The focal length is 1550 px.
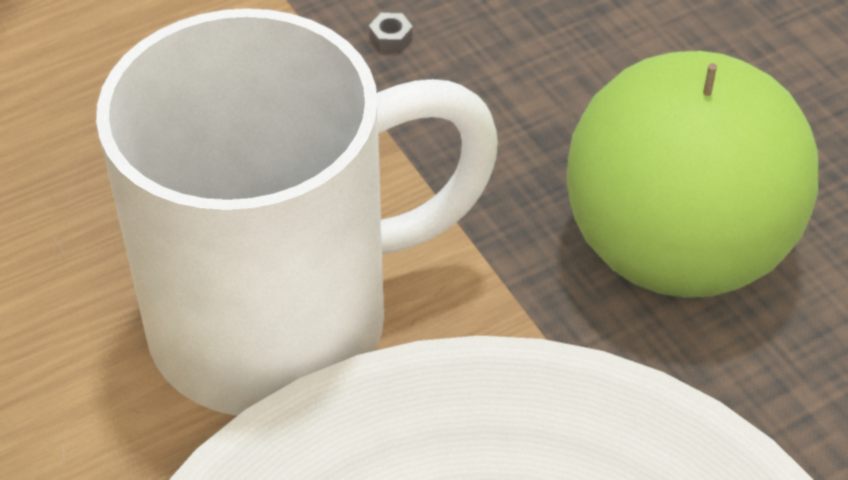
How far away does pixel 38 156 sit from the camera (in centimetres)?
50.3

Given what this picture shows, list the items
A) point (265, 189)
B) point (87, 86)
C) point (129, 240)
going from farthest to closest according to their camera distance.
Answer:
1. point (87, 86)
2. point (265, 189)
3. point (129, 240)

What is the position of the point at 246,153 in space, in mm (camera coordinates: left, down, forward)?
(52, -25, 454)

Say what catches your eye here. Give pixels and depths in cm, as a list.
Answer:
- mug (285, 252): 38.6 cm

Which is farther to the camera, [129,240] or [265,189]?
[265,189]

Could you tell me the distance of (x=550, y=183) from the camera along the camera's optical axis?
0.496m

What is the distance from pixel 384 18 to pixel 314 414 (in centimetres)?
17.0

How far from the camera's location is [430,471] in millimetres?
420

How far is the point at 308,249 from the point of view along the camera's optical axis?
39.0 cm

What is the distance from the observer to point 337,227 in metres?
0.392

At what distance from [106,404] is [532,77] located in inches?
7.23

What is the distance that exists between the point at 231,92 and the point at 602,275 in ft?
0.414

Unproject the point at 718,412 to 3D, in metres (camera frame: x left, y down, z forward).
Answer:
(-0.079, 0.046, 0.417)

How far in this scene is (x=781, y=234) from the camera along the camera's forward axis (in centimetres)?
43.1

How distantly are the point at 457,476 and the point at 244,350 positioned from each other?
0.219 ft

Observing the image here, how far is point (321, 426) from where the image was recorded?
1.375 feet

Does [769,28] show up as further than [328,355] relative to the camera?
Yes

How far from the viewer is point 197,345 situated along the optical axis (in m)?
0.418
